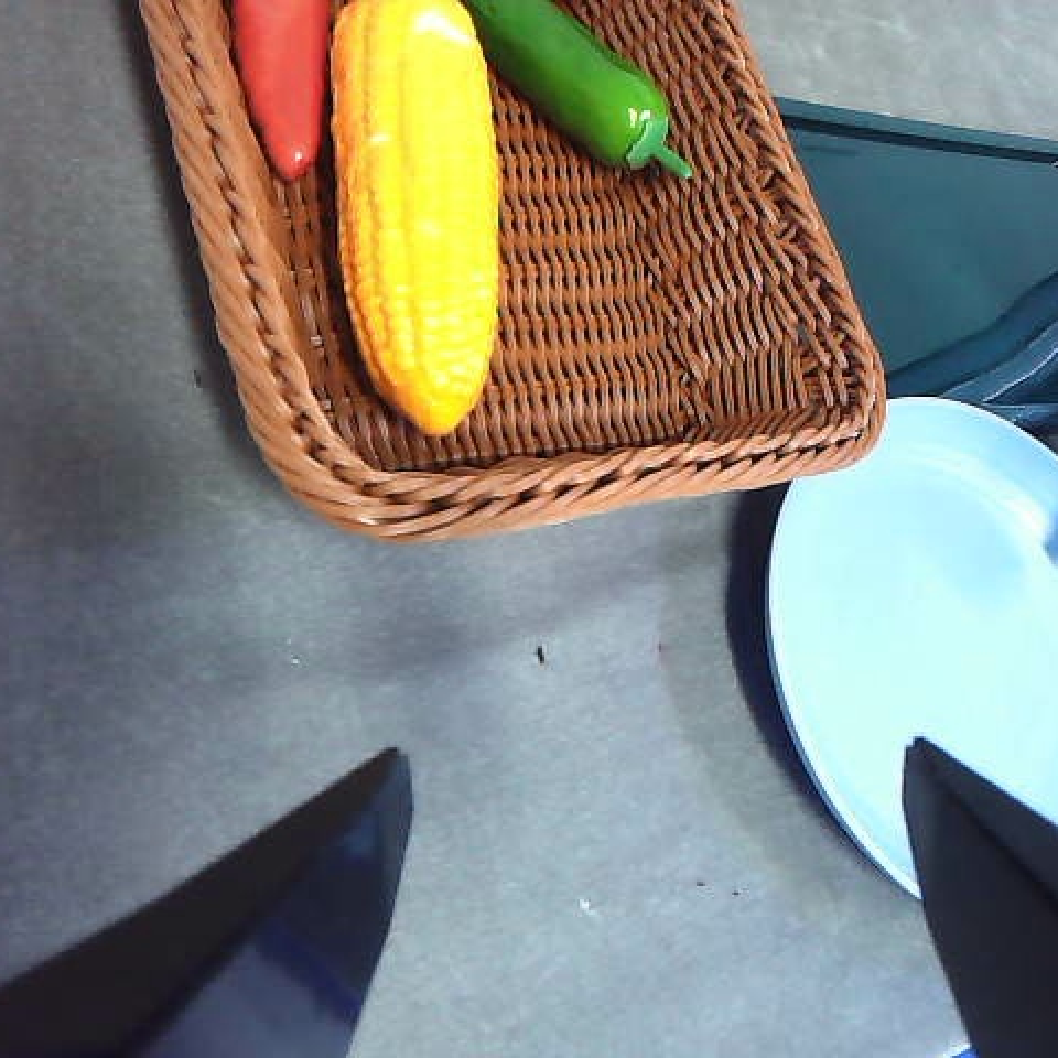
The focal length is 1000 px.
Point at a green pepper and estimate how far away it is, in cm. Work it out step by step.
Pixel: (571, 76)
Endpoints: (552, 119), (608, 49)
Span in the image = sqrt((608 - 552)**2 + (119 - 49)**2) = 90 px
Real span ~ 3.1 cm
Distance from the camera = focal length * real span / span in the image = 1000 * 3.1 / 90 = 34.4 cm
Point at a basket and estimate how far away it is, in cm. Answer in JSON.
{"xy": [666, 375], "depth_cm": 35.3}
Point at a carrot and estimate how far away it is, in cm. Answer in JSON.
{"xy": [283, 76], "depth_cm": 29.0}
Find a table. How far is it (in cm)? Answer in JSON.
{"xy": [206, 664], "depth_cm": 26.2}
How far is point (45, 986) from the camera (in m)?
0.074
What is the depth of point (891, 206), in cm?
46.4
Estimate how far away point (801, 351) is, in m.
0.337
